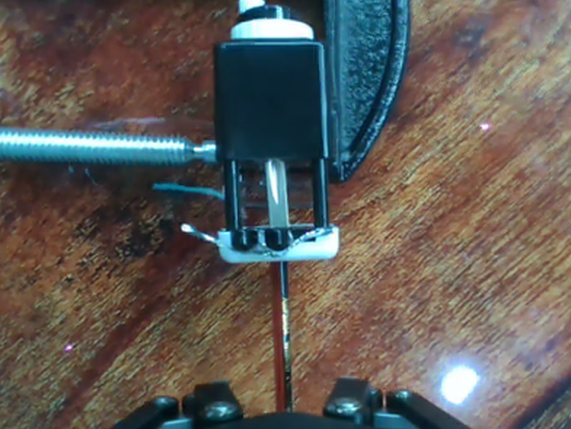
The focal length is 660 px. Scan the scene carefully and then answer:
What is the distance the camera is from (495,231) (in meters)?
0.32

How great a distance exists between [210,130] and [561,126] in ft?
0.56

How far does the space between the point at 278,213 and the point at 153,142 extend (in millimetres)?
87

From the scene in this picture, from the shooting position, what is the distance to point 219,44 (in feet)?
0.80

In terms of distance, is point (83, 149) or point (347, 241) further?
point (347, 241)

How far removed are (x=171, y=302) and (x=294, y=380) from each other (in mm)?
71

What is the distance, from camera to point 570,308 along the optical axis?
0.32 meters

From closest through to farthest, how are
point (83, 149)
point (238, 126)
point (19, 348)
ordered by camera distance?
point (238, 126) → point (83, 149) → point (19, 348)

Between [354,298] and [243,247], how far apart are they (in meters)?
0.11

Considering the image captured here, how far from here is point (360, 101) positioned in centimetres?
30.5

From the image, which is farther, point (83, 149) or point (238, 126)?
point (83, 149)

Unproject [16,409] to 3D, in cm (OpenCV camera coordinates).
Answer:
(-12.9, 9.4, 32.1)

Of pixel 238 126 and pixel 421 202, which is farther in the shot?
pixel 421 202

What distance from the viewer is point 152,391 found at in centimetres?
32.1

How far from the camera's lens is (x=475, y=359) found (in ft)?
1.06

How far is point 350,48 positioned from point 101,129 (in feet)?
0.41

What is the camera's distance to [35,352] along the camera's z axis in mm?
321

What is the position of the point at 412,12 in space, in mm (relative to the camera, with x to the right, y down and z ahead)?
(62, -99, 321)

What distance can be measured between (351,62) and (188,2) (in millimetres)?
86

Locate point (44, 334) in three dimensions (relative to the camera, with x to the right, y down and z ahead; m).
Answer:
(-0.116, 0.058, 0.321)

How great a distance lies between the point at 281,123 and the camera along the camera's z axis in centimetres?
24.1

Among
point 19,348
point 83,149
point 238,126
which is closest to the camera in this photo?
point 238,126

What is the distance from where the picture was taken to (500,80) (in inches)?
12.66
